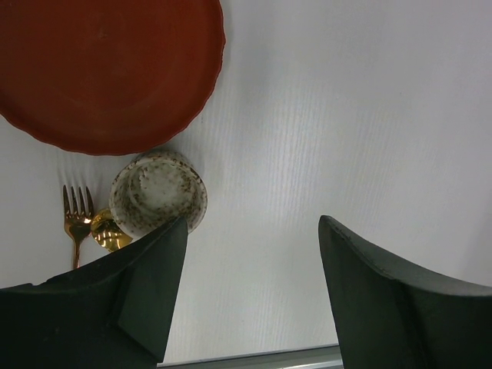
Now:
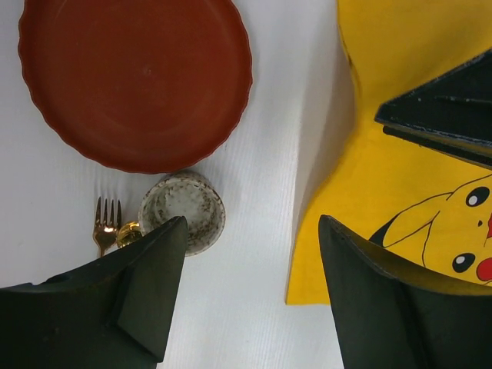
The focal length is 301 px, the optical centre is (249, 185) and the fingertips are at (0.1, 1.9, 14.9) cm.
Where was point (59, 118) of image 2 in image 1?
[4, 97]
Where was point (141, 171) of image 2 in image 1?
[108, 152]
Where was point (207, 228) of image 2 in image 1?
[190, 210]
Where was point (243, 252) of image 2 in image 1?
[230, 232]
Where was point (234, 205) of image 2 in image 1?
[217, 182]
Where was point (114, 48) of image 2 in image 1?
[57, 9]
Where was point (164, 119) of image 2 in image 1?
[128, 91]
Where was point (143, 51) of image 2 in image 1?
[94, 11]
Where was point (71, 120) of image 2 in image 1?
[17, 99]
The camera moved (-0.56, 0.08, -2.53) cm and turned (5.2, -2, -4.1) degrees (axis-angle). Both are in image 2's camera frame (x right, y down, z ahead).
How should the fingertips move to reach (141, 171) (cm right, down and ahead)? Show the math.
Same point in image 1: (108, 152)
Lens distortion: small
Corrected for the turn = (108, 152) rotated by (-5.2, 2, 4.1) degrees = (123, 170)
Shift in x = 123 − 141 = -18 px
Pixels from centre = 123 − 249 = -126 px
Depth = (focal length × move right − pixels from centre × move ahead) / shift = (301 × (-0.56) − (-126) × (-2.53)) / (-18) = (-168.56 − 318.78) / (-18) = -487.34 / (-18) = 27.1 cm
Right of the camera = (x − centre x) × depth / focal length = (141 − 249) × 27.1 / 301 = -9.7 cm
Down from the camera = (y − centre y) × depth / focal length = (171 − 185) × 27.1 / 301 = -1.3 cm
From the fingertips = (right, down, depth) − fingertips = (-9.7, -1.3, 27.1) − (0.1, 1.9, 14.9) = (-9.8, -3.2, 12.2) cm
Between the fingers? no
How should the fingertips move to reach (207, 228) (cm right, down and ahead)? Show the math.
Same point in image 1: (190, 210)
Lens distortion: small
Corrected for the turn = (190, 210) rotated by (-5.2, 2, 4.1) degrees = (198, 234)
Shift in x = 198 − 207 = -9 px, too small to triangulate
Depth ≈ 28.7 cm
Right of the camera = (x − centre x) × depth / focal length = (207 − 249) × 28.7 / 301 = -4.0 cm
Down from the camera = (y − centre y) × depth / focal length = (228 − 185) × 28.7 / 301 = 4.1 cm
From the fingertips = (right, down, depth) − fingertips = (-4.0, 4.1, 28.7) − (0.1, 1.9, 14.9) = (-4.1, 2.2, 13.8) cm
Between the fingers? no
